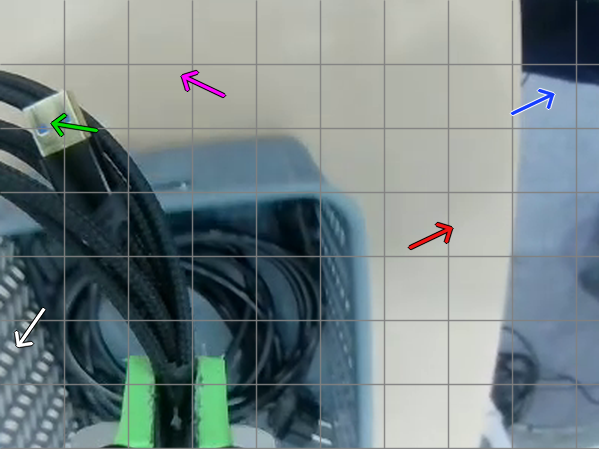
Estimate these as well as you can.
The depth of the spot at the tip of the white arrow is 32.3 centimetres.
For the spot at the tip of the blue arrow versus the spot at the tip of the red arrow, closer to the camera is the spot at the tip of the red arrow.
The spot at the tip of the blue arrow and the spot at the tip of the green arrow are 131.5 centimetres apart.
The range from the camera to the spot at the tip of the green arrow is 11.1 centimetres.
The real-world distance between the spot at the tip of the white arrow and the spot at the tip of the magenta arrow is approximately 20.4 centimetres.
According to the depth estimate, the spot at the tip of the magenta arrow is 31.4 centimetres from the camera.
